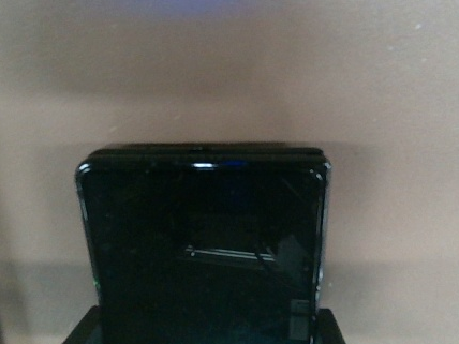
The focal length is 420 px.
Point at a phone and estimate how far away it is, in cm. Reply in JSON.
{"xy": [204, 235], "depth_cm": 12.4}
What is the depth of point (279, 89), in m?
0.122
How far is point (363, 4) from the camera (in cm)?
11.3
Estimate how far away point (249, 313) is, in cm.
13.3
